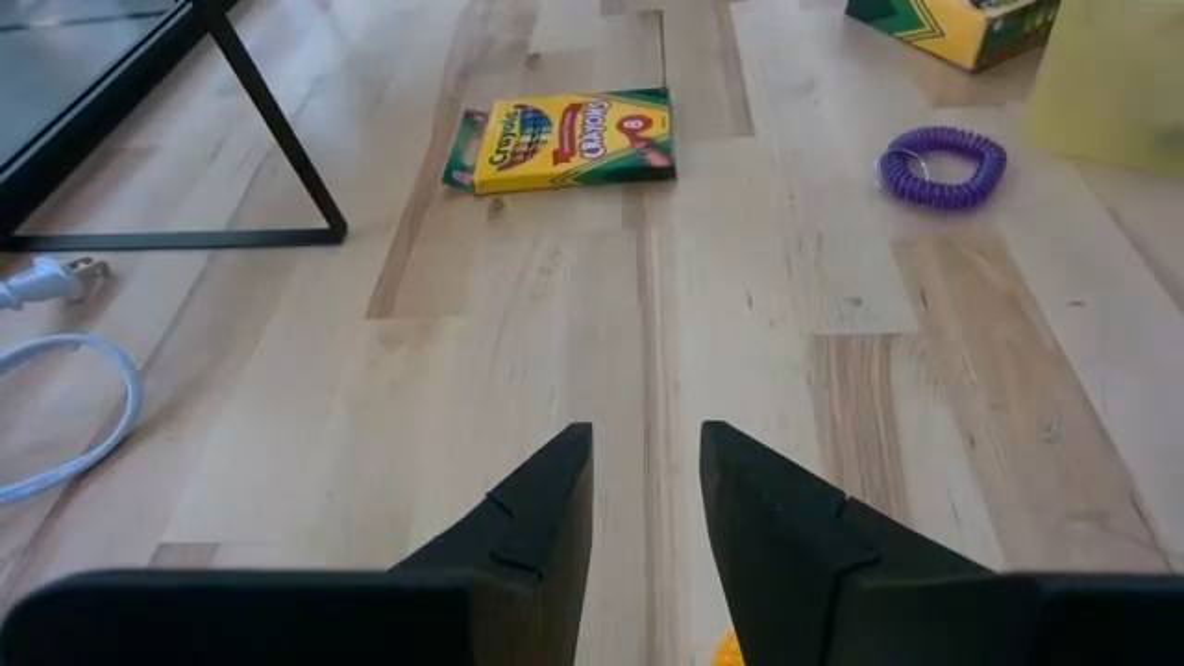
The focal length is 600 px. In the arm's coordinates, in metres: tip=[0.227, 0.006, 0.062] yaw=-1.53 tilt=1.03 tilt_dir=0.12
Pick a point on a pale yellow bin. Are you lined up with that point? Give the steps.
Pale yellow bin: pixel (1107, 93)
Spot straight below the gripper: (668, 578)
Gap right in the picture ~ 0.187 m
Gap up in the picture ~ 0.171 m
Picture right, in the arm's axes = (cos(yaw), sin(yaw)) = (cos(-1.53), sin(-1.53)) = (0.041, -0.999)
Picture up, in the arm's axes = (-sin(yaw), cos(yaw)) = (0.999, 0.041)
Move = gap right * picture right + gap up * picture up = 0.187 * (0.041, -0.999) + 0.171 * (0.999, 0.041) = (0.178, -0.180) m
Goal = tip + move = (0.227, 0.006) + (0.178, -0.180) = (0.405, -0.174) m
Distance to move = sqrt(0.178**2 + (-0.180)**2) = 0.253 m
Lined up (within 0.02 m)? 0.253 >= 0.02, so no
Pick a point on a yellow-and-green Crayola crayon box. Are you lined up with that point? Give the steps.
Yellow-and-green Crayola crayon box: pixel (565, 139)
Spot straight below the gripper: (668, 578)
Gap right in the picture ~ -0.036 m
Gap up in the picture ~ 0.212 m
Picture right, in the arm's axes = (cos(yaw), sin(yaw)) = (cos(-1.53), sin(-1.53)) = (0.041, -0.999)
Picture up, in the arm's axes = (-sin(yaw), cos(yaw)) = (0.999, 0.041)
Move = gap right * picture right + gap up * picture up = -0.036 * (0.041, -0.999) + 0.212 * (0.999, 0.041) = (0.210, 0.045) m
Goal = tip + move = (0.227, 0.006) + (0.210, 0.045) = (0.437, 0.051) m
Distance to move = sqrt(0.210**2 + 0.045**2) = 0.215 m
Lined up (within 0.02 m)? 0.215 >= 0.02, so no
